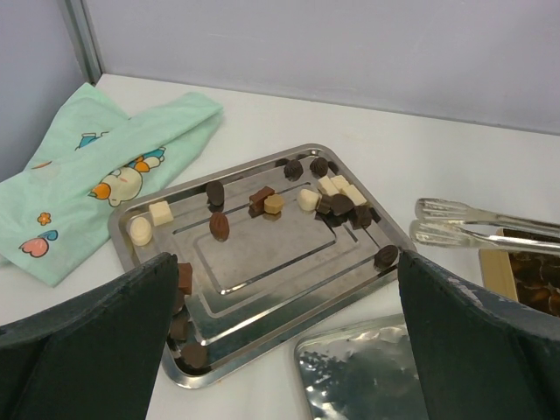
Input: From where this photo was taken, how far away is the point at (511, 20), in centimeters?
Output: ~59 centimeters
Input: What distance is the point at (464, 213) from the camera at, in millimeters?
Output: ~368 millimeters
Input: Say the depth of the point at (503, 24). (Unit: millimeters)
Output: ~600 millimeters
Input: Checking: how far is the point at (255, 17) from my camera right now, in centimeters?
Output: ~61 centimeters
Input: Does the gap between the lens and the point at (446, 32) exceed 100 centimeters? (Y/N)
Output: N
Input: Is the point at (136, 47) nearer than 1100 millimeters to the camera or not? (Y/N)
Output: Y
